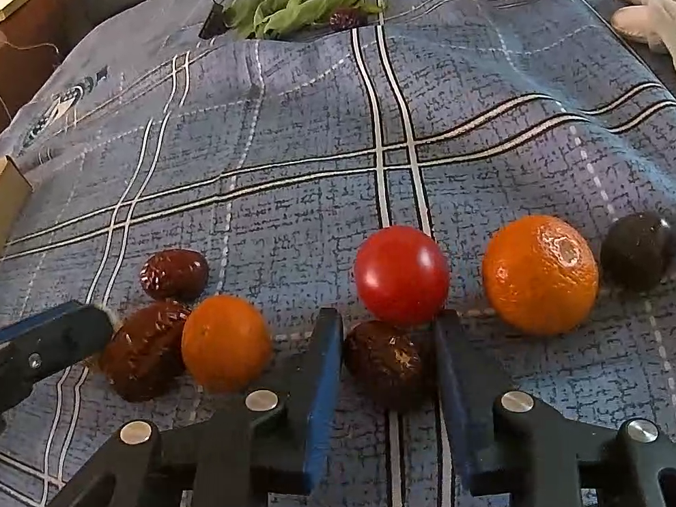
Nudge the dark round fruit near [638, 251] a little leftward in the picture: are the tomato near [401, 274] and the dark round fruit near [638, 251] then further apart or closer together?
1. further apart
2. closer together
Answer: 2.
Does dragging the dark round fruit near [638, 251] rightward take it away from the middle of the image?
1. yes
2. no
Answer: 1.
Reading the picture downward from its upper edge, which comes last, the dark round fruit near [638, 251] or the dark date?
1. the dark date
2. the dark round fruit
Answer: 1.
